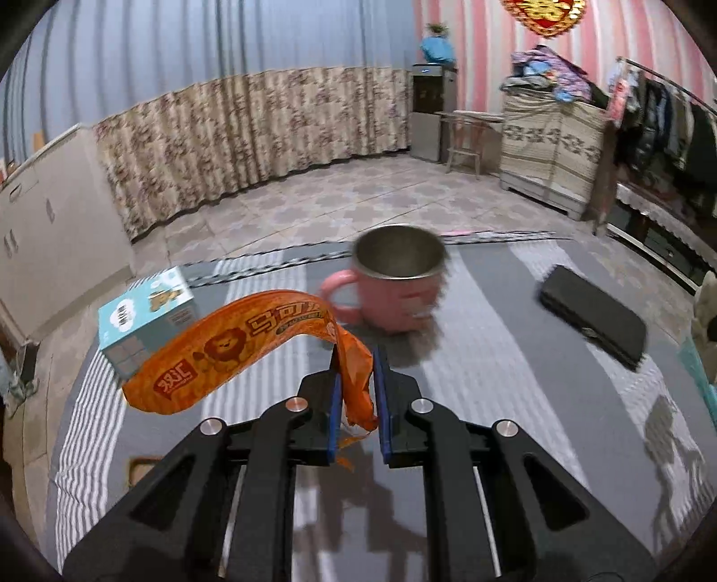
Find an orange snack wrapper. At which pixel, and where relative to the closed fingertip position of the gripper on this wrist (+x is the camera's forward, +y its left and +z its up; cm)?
[233, 344], offset (-4.2, 4.4, 1.4)

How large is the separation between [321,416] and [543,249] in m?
0.380

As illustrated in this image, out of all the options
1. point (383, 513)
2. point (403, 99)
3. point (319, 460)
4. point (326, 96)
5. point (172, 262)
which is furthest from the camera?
point (403, 99)

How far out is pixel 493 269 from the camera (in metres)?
0.295

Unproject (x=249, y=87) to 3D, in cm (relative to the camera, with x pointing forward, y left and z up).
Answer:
(155.3, 81.0, 147.2)

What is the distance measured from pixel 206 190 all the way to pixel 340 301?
2.061 m

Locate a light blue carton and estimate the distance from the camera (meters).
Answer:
(143,318), 0.191 meters

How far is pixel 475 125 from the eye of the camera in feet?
6.693

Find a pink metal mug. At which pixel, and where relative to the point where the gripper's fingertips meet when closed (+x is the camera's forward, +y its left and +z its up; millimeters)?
(395, 281), offset (51, -24, 37)

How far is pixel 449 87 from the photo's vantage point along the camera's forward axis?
2.029m

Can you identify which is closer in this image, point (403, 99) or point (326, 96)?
point (326, 96)

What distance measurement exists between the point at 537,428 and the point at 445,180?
85.05 inches

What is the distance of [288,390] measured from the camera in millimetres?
193

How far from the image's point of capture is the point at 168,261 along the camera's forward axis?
4.214 feet

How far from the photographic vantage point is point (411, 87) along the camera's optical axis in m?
2.272

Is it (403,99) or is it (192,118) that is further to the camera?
(403,99)

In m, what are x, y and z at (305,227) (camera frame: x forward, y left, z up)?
(1.455, 0.283, 0.312)

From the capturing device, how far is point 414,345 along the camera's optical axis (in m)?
0.223

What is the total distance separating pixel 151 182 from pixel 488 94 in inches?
114.61

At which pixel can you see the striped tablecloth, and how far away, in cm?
[493, 358], 20.5 cm

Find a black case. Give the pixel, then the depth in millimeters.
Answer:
[591, 318], 206 millimeters

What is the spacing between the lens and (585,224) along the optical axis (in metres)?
1.468
